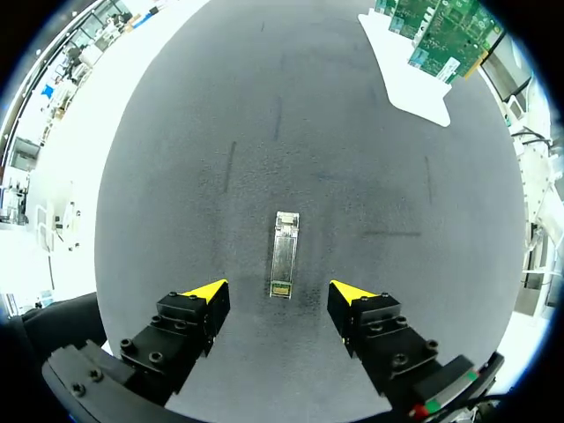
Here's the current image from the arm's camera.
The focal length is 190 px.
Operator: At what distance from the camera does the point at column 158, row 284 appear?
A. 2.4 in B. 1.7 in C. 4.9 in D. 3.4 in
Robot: C
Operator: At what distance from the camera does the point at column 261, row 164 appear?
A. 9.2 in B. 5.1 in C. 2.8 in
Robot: B
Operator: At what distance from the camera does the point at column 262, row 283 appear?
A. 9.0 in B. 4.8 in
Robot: B
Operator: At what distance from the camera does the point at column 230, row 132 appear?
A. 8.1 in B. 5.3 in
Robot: B
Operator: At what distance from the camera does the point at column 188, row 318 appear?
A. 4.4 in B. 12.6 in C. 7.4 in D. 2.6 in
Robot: D
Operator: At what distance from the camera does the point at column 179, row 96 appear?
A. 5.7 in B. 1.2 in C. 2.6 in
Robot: A
